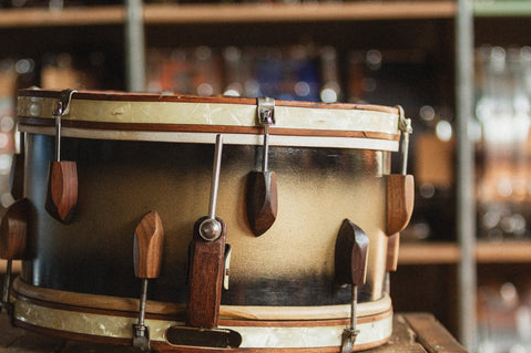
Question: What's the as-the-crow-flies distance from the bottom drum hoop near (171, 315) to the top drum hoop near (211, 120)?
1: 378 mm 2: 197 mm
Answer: 2: 197 mm

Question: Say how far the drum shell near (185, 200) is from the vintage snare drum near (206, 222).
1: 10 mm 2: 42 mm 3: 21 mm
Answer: 2: 42 mm

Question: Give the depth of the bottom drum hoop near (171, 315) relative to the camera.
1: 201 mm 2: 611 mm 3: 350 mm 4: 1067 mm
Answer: 4: 1067 mm

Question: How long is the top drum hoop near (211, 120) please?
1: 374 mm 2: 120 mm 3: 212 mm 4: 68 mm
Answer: 1: 374 mm

